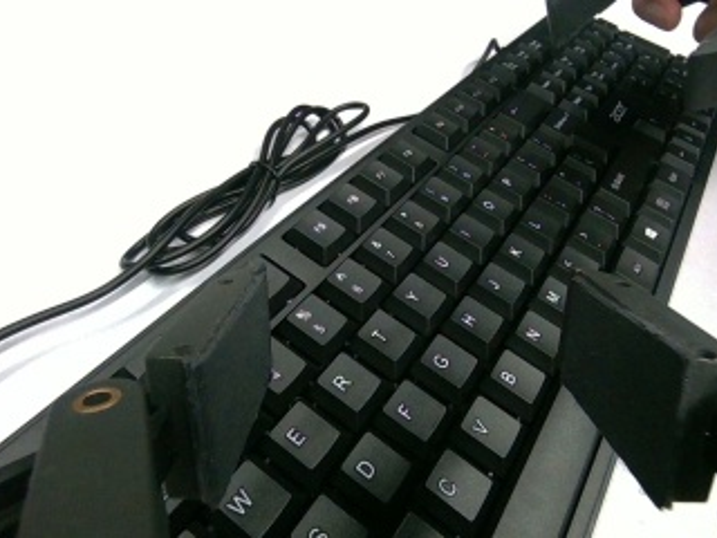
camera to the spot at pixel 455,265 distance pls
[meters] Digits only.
0.167
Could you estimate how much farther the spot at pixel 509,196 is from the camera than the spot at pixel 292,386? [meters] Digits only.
0.064
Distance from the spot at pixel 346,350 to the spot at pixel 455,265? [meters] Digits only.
0.050
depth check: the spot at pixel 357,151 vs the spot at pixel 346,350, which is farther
spot at pixel 357,151
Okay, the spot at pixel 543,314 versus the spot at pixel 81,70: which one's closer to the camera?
spot at pixel 543,314
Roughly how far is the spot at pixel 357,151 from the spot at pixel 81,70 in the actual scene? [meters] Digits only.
0.143
